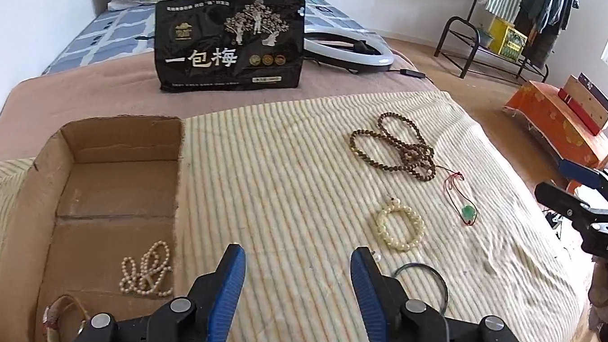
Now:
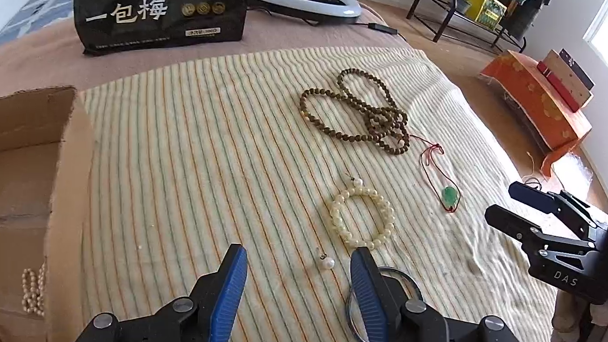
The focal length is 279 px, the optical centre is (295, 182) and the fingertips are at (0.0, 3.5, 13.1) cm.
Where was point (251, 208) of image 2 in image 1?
[319, 218]
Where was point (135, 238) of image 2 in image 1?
[230, 237]
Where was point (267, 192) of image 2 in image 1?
[330, 207]
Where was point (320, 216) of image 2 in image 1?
[369, 225]
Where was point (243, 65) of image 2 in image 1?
[303, 110]
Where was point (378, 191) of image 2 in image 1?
[412, 207]
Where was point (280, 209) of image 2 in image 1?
[340, 219]
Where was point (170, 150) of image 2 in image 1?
[253, 174]
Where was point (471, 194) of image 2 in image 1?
[487, 212]
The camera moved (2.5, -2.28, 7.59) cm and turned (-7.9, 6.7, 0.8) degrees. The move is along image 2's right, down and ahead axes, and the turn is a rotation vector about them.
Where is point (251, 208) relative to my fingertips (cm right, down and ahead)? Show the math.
Same point in image 1: (319, 218)
Lens distortion: small
Corrected for the turn = (319, 218) rotated by (7.9, -6.7, -0.8) degrees = (286, 179)
Shift in x = 286 - 251 = 35 px
Pixels from centre = 286 - 295 = -9 px
Depth = (focal length * move right - pixels from centre * move ahead) / shift = (279 * 2.5 - (-9) * 7.59) / 35 = (697.5 - (-68.31)) / 35 = 765.81 / 35 = 21.9 cm
Right of the camera = (x - centre x) * depth / focal length = (251 - 295) * 21.9 / 279 = -3.5 cm
Down from the camera = (y - centre y) * depth / focal length = (208 - 182) * 21.9 / 279 = 2.0 cm
Offset = (right, down, depth) - fingertips = (-3.5, 2.0, 21.9) - (0.0, 3.5, 13.1) = (-3.5, -1.5, 8.8) cm
Would closing now pinch that exact spot? no
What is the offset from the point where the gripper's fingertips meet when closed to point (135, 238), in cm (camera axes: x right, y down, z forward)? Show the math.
Same point in image 1: (230, 237)
Lens distortion: too large to triangulate
Estimated depth ≈ 17.2 cm
Right of the camera ≈ -11.4 cm
Down from the camera ≈ 4.0 cm
Offset = (right, down, depth) - fingertips = (-11.4, 4.0, 17.2) - (0.0, 3.5, 13.1) = (-11.4, 0.5, 4.1) cm
Would closing now pinch that exact spot? no
